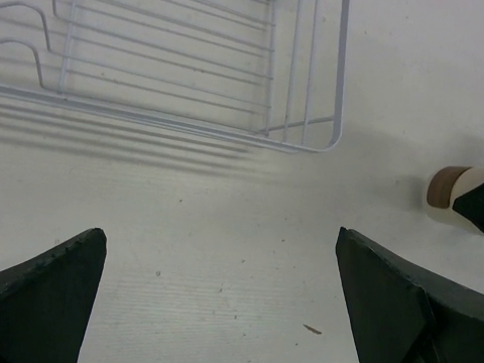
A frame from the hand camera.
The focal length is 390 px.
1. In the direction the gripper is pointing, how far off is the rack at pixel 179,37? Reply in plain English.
The gripper's remaining advance to be level with the rack at pixel 179,37 is 28.9 cm.
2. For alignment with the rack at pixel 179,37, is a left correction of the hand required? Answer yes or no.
yes
